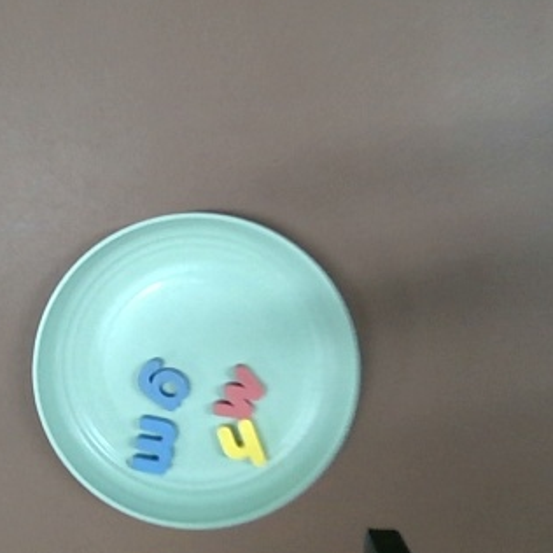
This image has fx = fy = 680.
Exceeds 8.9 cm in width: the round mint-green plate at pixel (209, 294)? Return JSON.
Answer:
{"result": true}
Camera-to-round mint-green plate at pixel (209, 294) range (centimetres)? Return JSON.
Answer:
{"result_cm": 42.5}
